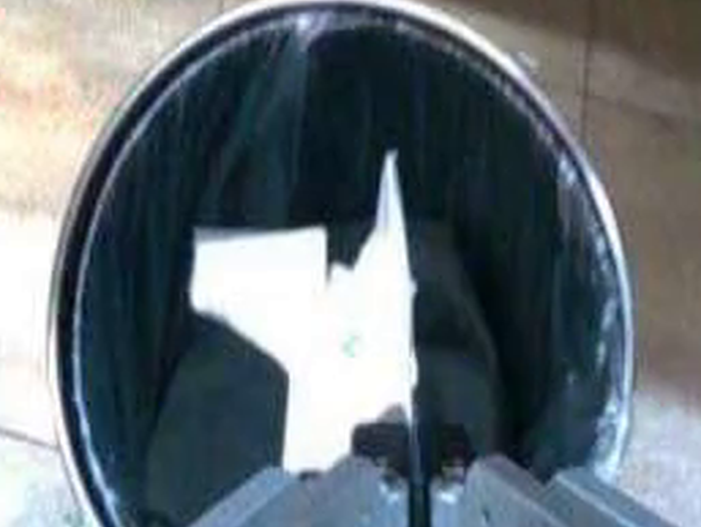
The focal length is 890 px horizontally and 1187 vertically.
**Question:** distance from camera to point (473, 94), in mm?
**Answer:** Somewhere near 417 mm.

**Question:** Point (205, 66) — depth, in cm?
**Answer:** I'd estimate 39.7 cm.

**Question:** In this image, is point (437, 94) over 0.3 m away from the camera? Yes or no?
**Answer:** yes

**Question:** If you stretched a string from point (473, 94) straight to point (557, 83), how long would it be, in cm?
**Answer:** Approximately 34.7 cm.

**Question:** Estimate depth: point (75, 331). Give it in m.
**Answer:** Its depth is about 0.362 m.

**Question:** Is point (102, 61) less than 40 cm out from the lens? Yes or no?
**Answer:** no

